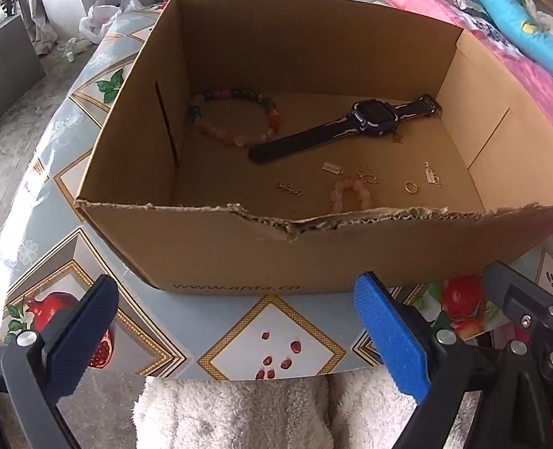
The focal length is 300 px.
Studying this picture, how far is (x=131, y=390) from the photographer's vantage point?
544 mm

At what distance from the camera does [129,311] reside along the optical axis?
0.589 feet

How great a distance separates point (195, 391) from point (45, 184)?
0.229 m

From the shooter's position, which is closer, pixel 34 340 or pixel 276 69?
pixel 34 340

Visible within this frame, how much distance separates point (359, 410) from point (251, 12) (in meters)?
0.363

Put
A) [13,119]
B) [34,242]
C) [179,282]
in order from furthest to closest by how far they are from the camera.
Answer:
[13,119]
[34,242]
[179,282]

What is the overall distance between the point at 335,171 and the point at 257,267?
14.1 centimetres

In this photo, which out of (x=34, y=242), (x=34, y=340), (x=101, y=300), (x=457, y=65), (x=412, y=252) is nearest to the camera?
(x=34, y=340)

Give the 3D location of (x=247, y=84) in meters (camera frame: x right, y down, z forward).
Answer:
(-0.027, -0.145, 0.283)

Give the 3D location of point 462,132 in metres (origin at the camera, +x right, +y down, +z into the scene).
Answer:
(0.208, -0.093, 0.268)

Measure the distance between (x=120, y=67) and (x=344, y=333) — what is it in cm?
39.4

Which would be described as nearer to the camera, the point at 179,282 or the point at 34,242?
the point at 179,282

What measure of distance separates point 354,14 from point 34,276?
0.366 m

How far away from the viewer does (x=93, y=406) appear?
504mm

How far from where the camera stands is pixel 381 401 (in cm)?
20.1

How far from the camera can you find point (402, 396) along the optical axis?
19.0 centimetres

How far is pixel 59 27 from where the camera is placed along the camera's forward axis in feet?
3.722

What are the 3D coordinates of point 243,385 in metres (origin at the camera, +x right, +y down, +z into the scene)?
(-0.019, 0.114, 0.185)

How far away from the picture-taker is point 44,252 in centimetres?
18.8

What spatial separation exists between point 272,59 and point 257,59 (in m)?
0.015

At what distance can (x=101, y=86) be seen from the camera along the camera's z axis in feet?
0.951

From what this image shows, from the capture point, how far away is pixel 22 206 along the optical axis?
0.204 m

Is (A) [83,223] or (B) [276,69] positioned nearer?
(A) [83,223]
